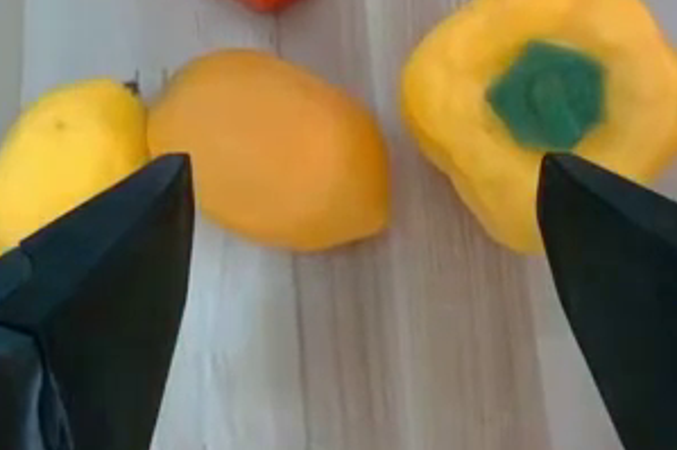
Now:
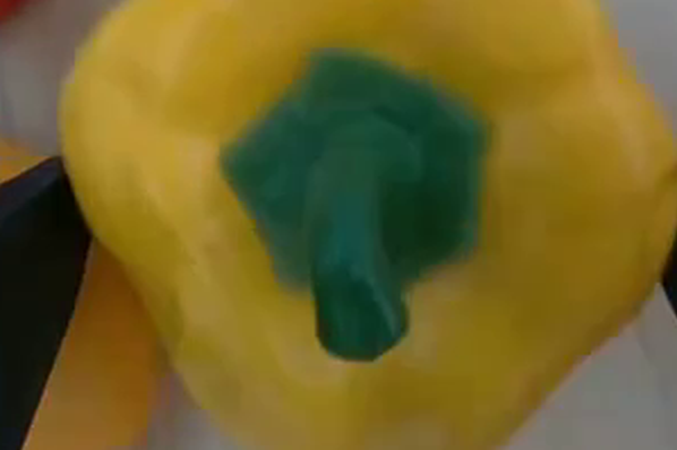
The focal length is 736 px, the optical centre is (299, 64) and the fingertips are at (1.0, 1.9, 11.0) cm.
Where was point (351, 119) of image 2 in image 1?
[546, 70]
